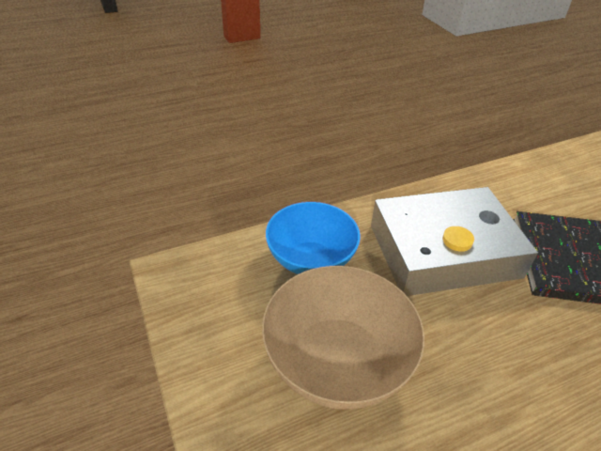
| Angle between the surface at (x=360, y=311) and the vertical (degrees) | 35 |
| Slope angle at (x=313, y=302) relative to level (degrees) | 58 |
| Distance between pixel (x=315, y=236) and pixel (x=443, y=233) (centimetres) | 17.5 |
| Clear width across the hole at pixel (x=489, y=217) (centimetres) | 2.8 |
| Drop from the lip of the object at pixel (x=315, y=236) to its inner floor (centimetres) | 4.8 |
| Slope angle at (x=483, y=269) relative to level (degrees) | 90 |
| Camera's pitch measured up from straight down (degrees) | 47 |
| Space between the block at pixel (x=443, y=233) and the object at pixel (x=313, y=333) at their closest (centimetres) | 4.7 |
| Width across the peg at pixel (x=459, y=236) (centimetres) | 3.9 |
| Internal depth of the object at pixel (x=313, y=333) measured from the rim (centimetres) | 6.2 |
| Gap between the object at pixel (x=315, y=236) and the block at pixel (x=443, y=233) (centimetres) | 4.1 |
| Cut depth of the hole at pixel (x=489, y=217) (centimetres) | 1.5 |
